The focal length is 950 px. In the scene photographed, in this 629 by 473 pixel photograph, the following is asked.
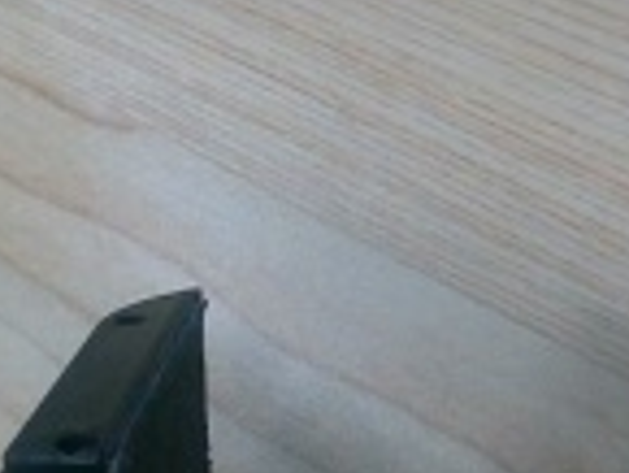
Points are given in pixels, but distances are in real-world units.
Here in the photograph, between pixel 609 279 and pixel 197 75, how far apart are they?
0.231ft

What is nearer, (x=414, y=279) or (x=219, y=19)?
(x=414, y=279)

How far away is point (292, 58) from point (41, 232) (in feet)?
0.157

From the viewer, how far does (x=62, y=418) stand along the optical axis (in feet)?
0.236

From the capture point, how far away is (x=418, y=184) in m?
0.138

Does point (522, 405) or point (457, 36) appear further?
point (457, 36)

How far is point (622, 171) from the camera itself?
0.138 metres

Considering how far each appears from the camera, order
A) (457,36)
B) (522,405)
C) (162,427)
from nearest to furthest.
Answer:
(162,427) < (522,405) < (457,36)

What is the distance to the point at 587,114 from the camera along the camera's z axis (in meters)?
0.144

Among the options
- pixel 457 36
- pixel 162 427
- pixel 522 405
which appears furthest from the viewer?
pixel 457 36

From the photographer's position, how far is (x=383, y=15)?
15.7 centimetres

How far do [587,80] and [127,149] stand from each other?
0.233ft

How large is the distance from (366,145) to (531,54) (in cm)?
3.1

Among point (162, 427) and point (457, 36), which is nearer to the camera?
point (162, 427)

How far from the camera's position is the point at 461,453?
115 mm

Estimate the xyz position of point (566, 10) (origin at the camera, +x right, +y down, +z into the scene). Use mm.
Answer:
(41, -36, 156)

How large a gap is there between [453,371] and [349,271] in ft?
0.067

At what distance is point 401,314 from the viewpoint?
0.413ft

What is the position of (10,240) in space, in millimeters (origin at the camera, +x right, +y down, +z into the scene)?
(-43, 1, 136)

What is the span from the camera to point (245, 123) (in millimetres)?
146

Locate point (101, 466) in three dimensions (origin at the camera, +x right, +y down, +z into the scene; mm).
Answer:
(-15, 16, 66)

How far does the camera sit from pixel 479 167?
0.139 meters
